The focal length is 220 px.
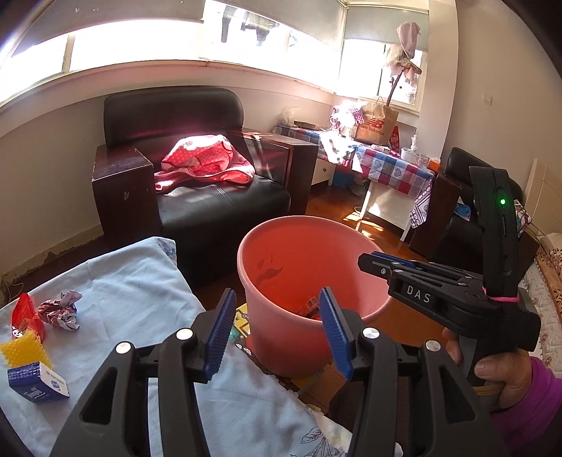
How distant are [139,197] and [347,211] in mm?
1471

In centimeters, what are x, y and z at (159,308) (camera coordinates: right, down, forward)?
(-14.9, 8.7, 22.9)

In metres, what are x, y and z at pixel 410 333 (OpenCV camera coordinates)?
(0.570, 0.411, 0.748)

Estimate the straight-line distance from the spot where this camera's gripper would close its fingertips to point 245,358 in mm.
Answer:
117

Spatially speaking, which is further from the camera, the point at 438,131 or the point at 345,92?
the point at 345,92

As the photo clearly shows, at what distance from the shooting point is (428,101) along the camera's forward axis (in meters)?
1.200

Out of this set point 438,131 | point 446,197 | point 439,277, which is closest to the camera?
point 439,277

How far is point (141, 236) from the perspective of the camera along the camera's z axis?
1.774 feet

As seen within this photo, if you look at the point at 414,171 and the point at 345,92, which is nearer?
the point at 414,171

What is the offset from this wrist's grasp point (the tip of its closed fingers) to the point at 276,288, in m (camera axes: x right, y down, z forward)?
(-0.005, 0.066, 0.300)

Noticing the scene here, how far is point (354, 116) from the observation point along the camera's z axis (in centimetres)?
143.5

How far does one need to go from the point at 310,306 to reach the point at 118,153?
814 mm

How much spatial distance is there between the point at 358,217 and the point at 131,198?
149.0cm

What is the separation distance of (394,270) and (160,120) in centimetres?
111.9

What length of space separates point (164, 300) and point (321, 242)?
0.279 m

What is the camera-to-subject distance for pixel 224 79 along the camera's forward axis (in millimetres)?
1070

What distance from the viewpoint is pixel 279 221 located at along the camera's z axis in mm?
360

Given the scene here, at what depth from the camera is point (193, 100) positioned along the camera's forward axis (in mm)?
905

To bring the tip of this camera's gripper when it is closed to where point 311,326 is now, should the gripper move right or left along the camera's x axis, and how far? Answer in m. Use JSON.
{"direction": "right", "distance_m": 0.032}

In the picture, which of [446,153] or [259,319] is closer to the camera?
[259,319]

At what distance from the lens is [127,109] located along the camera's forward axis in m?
0.684

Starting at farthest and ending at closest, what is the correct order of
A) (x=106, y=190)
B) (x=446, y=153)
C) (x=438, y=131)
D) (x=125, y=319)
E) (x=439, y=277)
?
(x=446, y=153), (x=438, y=131), (x=106, y=190), (x=125, y=319), (x=439, y=277)

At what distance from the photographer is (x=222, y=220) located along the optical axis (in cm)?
72.7

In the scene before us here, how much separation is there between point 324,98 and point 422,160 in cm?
125.3

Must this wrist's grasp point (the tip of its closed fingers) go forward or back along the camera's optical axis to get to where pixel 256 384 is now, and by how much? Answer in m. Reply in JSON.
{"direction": "forward", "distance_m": 0.038}

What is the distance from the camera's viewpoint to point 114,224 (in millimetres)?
463

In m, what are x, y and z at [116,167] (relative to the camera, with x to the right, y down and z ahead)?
(-0.454, -0.198, 0.455)
